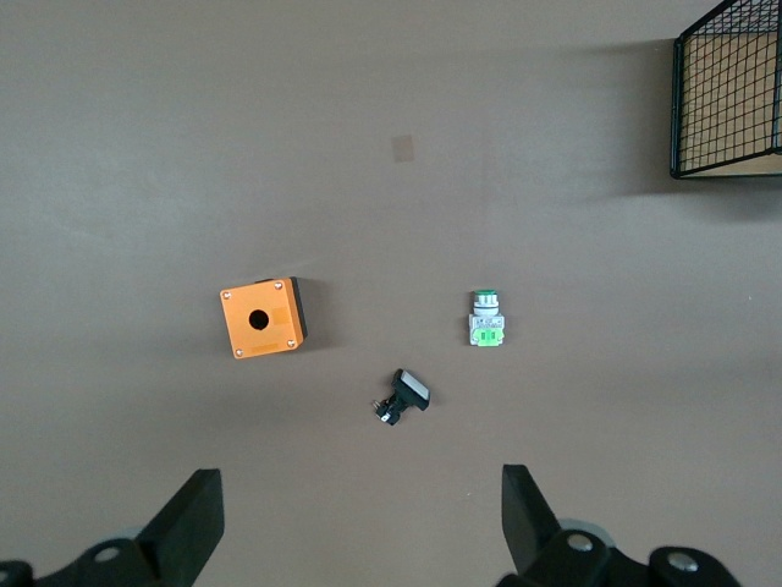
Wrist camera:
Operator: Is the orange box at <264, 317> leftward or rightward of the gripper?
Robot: left
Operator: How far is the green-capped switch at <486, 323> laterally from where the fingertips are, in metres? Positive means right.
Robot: 0.116
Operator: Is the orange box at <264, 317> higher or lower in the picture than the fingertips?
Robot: higher
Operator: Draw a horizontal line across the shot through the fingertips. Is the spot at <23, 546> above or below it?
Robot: below
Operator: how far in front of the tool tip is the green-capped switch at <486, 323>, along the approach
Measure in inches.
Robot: 15.1
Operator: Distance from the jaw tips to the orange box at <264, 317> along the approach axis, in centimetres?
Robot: 35.4
